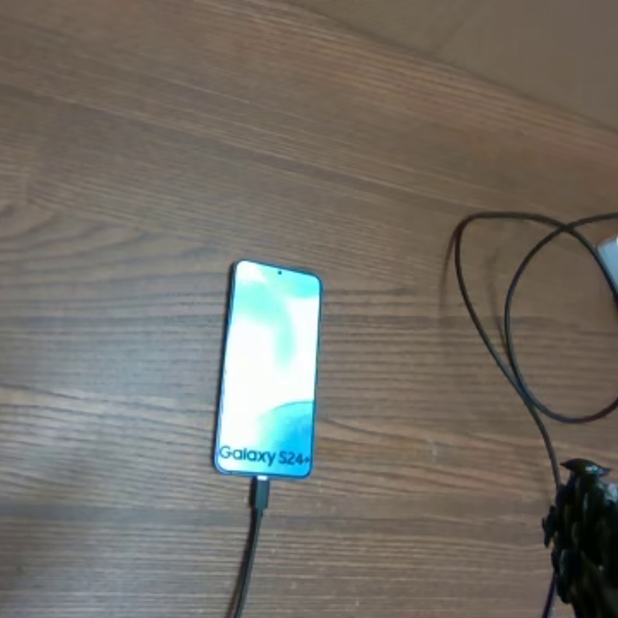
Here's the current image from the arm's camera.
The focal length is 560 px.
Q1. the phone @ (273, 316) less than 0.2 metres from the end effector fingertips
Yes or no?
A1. No

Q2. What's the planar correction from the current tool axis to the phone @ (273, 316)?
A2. Right: 0.018 metres / down: 0.121 metres

